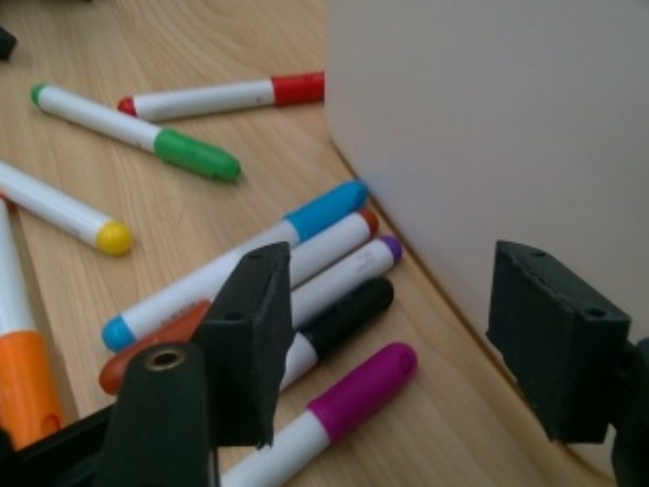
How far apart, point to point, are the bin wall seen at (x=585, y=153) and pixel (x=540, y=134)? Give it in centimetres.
1.4
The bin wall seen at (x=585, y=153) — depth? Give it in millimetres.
106
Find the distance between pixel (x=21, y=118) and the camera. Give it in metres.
0.263
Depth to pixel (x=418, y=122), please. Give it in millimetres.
168
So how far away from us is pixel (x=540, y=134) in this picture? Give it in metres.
0.116
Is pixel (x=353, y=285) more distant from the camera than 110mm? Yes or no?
Yes
